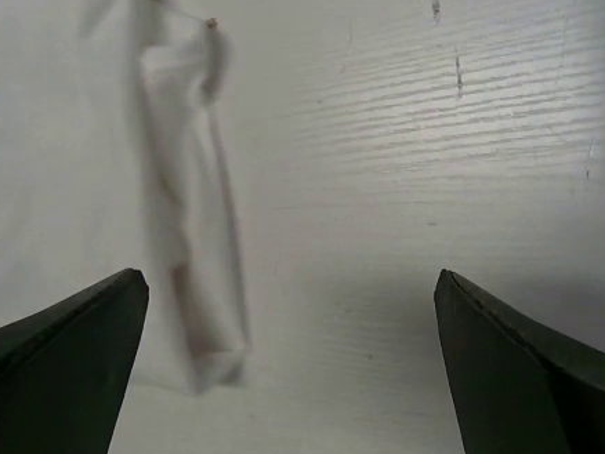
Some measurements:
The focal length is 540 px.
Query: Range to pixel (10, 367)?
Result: 84 millimeters
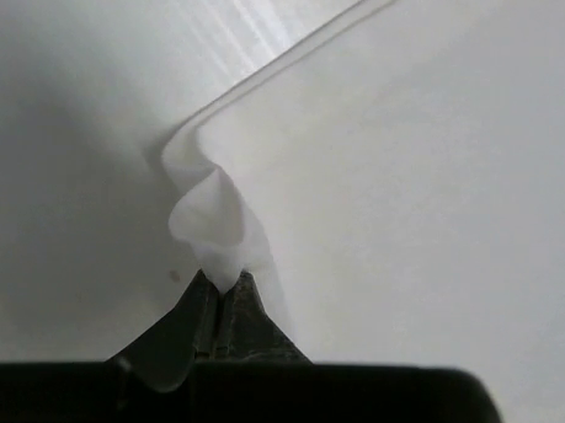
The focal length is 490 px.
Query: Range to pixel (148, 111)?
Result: 170 millimeters
